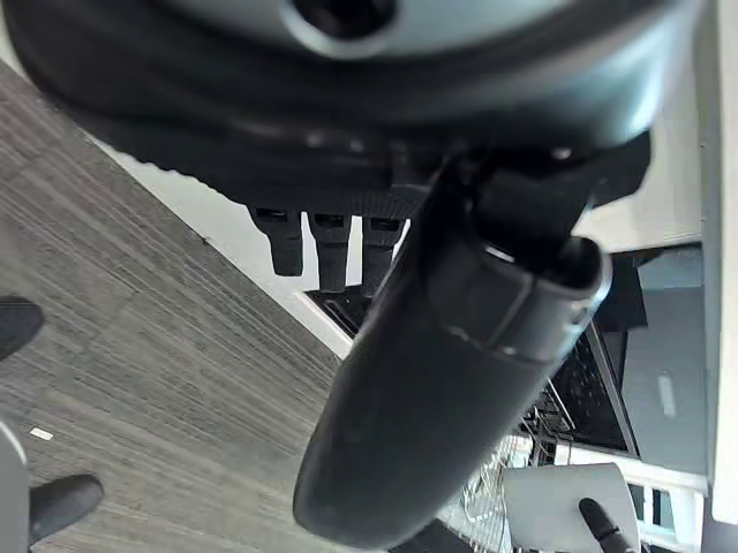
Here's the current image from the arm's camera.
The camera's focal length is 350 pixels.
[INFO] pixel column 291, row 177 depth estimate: 2.5 inches
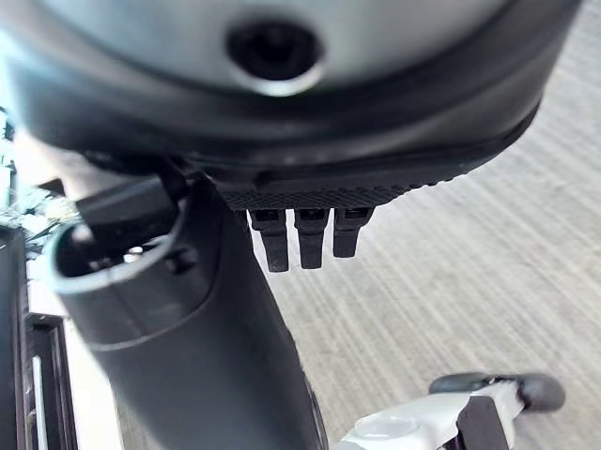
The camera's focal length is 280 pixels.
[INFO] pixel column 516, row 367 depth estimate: 19.2 inches
